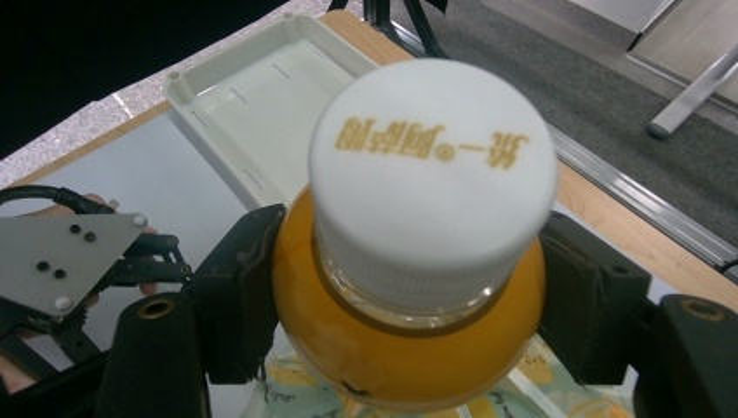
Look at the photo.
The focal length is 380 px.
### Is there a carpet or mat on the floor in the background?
Yes, there is a dark grey carpet or mat on the floor.

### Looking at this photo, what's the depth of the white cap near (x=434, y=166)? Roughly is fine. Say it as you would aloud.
fifty-two millimetres

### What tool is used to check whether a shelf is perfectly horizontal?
A spirit level

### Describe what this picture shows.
A black gripper holds a bottle of orange-coloured drink with a white cap above a table, with a pale tray behind it and another gripper-like device on the left.

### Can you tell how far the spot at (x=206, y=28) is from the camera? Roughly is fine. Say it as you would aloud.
one thousand two hundred three millimetres

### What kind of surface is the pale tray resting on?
A wooden tabletop

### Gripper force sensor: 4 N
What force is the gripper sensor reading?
4 N

